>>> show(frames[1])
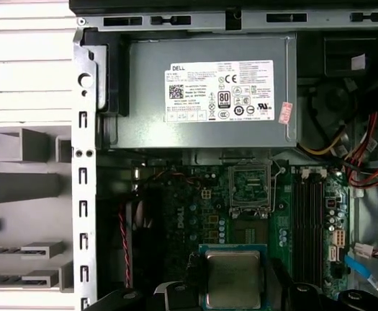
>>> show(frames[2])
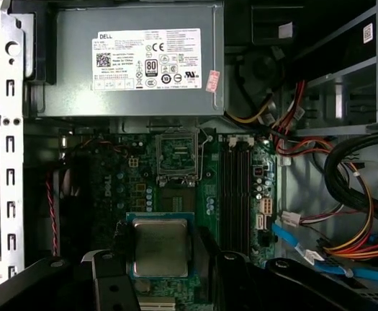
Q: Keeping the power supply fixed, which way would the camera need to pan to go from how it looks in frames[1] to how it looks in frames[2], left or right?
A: right
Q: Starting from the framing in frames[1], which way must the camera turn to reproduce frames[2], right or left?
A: right
